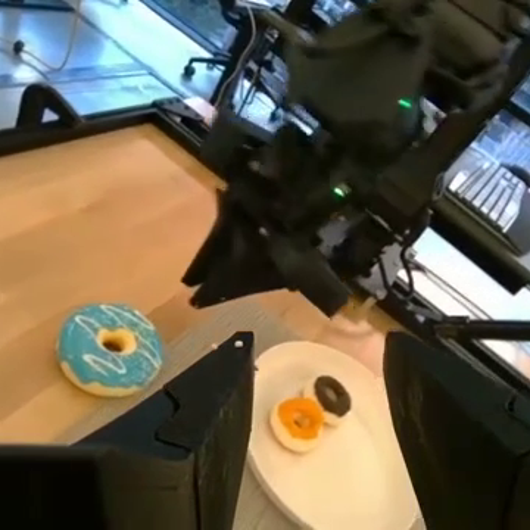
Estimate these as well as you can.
<question>How far from the camera would you say the chocolate donut near (326, 390) is (inches)?</question>
<answer>I'd say 18.4 in.</answer>
<question>How wide does the blue-iced donut near (109, 352) measure (inches)?</question>
<answer>Just about 3.2 in.</answer>
<question>How far apart are the blue-iced donut near (109, 352) and the chocolate donut near (326, 390) in real space, point to point (inches)?</question>
<answer>They're about 8.3 in apart.</answer>
